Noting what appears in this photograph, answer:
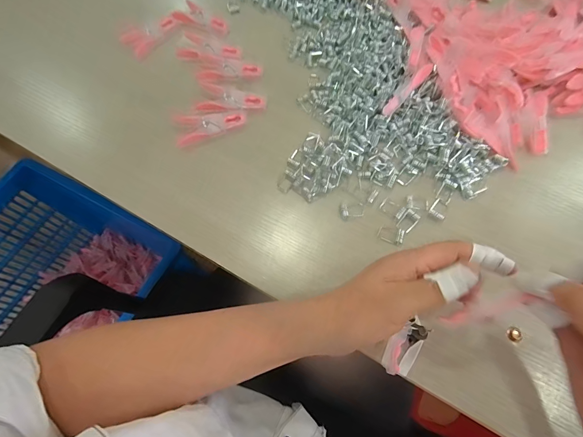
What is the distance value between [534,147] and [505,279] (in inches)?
7.59

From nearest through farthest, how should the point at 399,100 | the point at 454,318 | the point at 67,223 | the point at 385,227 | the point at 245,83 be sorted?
1. the point at 454,318
2. the point at 385,227
3. the point at 399,100
4. the point at 245,83
5. the point at 67,223

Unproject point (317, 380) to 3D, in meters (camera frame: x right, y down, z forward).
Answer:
(0.034, 0.210, 0.419)

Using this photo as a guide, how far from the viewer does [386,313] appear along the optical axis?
204mm

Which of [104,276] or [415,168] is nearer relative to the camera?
[415,168]

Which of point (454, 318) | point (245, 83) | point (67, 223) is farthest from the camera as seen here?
point (67, 223)

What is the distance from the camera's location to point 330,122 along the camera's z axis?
1.192ft

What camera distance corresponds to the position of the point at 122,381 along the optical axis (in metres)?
0.225

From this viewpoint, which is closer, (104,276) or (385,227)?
(385,227)

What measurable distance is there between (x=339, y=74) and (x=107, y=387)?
1.211 feet

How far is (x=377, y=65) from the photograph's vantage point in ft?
1.207

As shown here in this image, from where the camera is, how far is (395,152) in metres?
0.342

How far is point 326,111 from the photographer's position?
36.9 cm

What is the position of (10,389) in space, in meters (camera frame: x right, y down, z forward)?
(-0.175, 0.108, 0.208)

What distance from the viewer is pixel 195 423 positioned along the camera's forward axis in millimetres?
223

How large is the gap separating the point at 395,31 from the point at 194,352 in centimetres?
39.7

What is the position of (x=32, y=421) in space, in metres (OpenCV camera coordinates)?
(-0.158, 0.125, 0.202)

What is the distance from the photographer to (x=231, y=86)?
15.42 inches

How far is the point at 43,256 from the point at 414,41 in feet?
3.434

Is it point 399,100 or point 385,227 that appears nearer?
point 385,227

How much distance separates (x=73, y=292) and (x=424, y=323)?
42.3 centimetres

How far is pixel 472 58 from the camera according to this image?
36.0cm

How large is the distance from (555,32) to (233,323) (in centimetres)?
44.4
